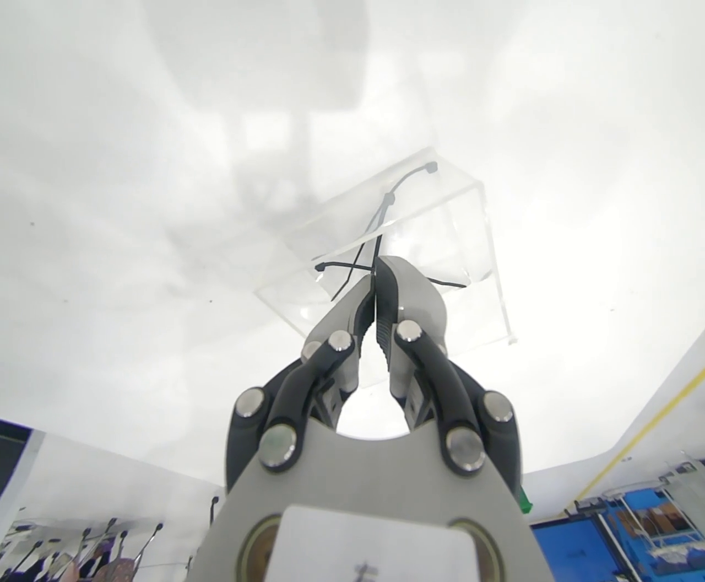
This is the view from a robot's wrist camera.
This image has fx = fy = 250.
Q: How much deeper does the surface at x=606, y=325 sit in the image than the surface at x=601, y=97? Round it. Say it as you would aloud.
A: Ten centimetres
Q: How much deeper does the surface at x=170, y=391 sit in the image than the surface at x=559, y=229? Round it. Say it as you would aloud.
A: Five centimetres
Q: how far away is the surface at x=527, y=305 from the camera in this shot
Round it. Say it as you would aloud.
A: Eighteen centimetres
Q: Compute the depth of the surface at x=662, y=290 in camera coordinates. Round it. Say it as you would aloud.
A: Nineteen centimetres
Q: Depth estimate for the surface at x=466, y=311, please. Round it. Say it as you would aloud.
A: Eighteen centimetres
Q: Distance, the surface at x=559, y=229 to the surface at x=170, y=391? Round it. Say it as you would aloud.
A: Thirty-one centimetres
